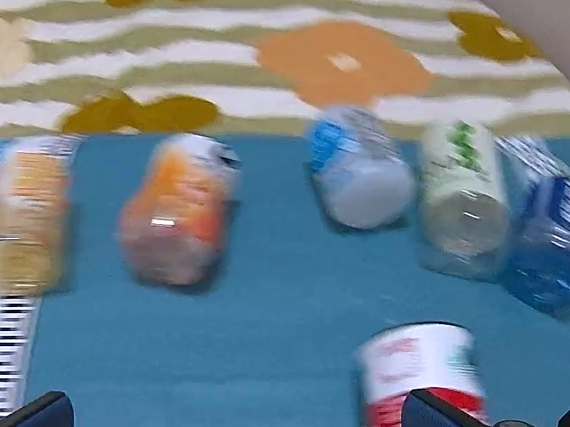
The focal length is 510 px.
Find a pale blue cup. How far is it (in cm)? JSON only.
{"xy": [358, 178], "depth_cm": 32.0}
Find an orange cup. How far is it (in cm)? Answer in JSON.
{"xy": [180, 209], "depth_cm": 28.6}
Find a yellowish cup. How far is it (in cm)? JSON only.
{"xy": [29, 216], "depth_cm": 29.4}
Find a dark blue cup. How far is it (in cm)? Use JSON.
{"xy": [553, 233], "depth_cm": 29.0}
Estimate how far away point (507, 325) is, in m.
0.313
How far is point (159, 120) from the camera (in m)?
0.700
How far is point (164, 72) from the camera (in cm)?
76.3
